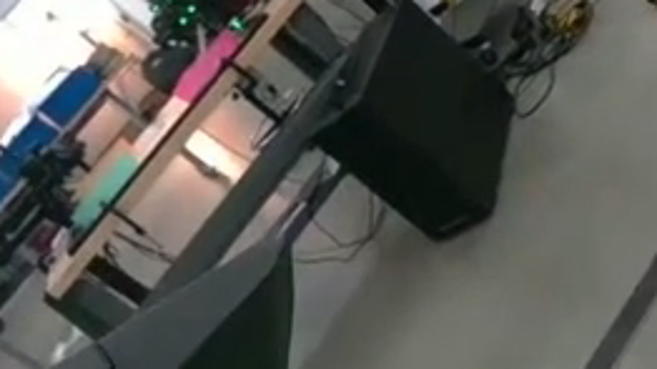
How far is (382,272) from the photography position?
9.268 feet

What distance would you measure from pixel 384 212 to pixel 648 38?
1.184 metres

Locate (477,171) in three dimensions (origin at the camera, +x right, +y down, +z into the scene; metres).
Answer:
(0.474, -0.040, 2.526)

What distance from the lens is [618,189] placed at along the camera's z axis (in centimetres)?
206.2

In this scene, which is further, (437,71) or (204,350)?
(437,71)

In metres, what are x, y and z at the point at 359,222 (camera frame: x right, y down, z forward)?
(0.133, 0.144, 3.219)

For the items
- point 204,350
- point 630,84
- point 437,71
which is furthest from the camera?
point 437,71

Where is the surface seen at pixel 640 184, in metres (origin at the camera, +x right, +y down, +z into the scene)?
(0.799, 0.001, 2.000)

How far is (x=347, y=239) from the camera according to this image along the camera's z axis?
3.203m

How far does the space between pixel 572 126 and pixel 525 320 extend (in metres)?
0.699

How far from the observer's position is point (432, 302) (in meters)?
2.452

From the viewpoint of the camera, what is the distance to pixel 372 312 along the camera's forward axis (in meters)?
2.707

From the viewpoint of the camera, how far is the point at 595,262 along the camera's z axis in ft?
6.408

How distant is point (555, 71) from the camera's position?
107.75 inches

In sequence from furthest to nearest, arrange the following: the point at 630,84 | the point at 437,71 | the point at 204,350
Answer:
the point at 437,71 > the point at 630,84 > the point at 204,350

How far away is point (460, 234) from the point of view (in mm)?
2576

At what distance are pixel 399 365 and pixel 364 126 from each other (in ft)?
2.293

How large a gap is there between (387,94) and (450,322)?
69.6cm

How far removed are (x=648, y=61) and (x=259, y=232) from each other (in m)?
1.650

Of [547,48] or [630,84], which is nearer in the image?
[630,84]

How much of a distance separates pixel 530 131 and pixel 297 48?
3.221ft

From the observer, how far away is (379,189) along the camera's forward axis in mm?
2557
